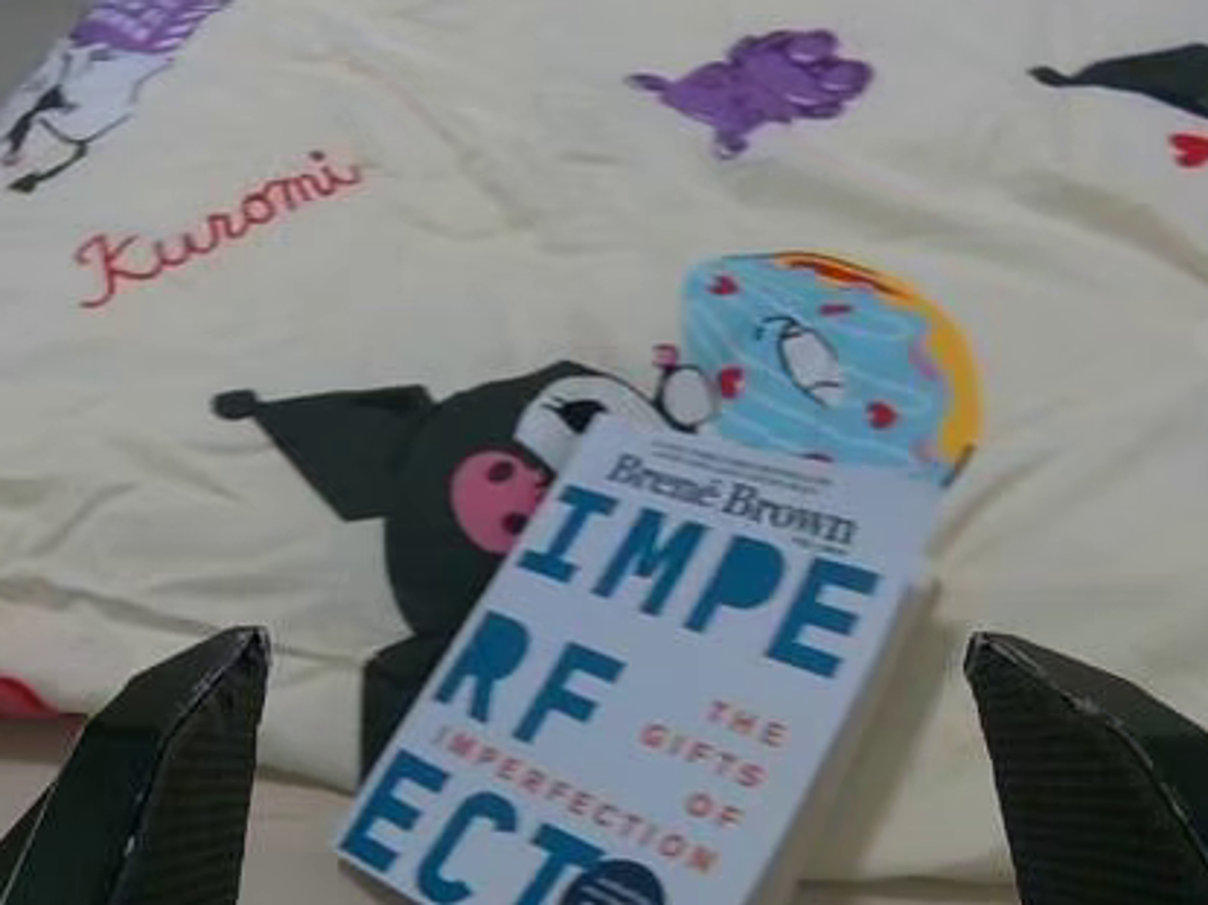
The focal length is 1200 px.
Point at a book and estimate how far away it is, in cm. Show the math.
Location: (598, 790)
Endpoints: (471, 619), (832, 788)
Apparent size = √((832 - 471)² + (788 - 619)²) = 399 px
True size ≈ 13.9 cm
Distance from the camera = focal length × true size / apparent size = 1200 × 13.9 / 399 = 41.8 cm
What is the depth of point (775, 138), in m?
0.566
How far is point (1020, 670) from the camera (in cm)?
10.5
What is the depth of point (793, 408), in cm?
47.4
